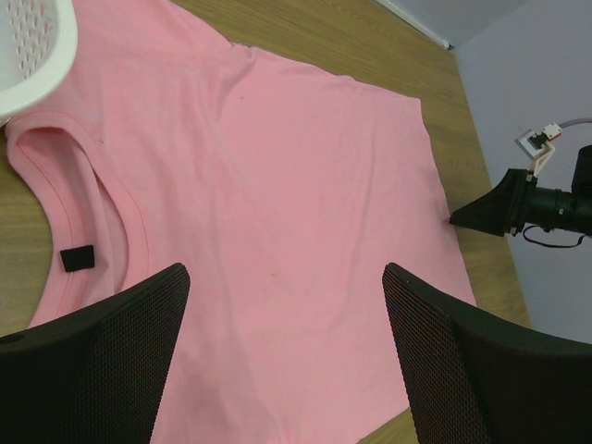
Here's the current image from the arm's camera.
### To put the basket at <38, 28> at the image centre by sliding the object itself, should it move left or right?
Right

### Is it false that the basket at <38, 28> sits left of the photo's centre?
No

